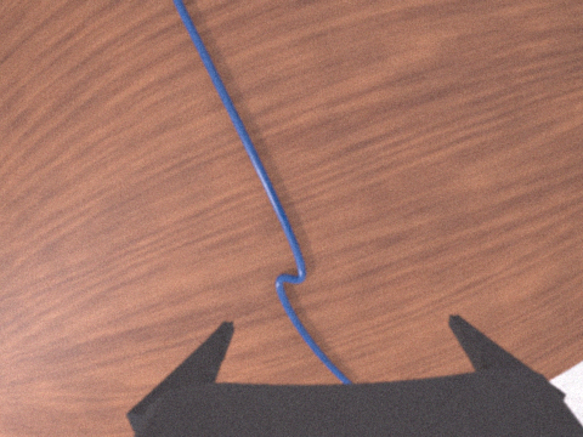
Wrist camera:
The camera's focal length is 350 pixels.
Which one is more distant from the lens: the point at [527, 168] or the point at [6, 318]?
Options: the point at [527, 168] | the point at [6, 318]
the point at [6, 318]
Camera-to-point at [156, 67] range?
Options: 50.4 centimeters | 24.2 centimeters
24.2 centimeters
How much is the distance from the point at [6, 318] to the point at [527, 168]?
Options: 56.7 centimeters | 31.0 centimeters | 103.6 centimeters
56.7 centimeters
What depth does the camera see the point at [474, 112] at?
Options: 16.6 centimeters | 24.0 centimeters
24.0 centimeters
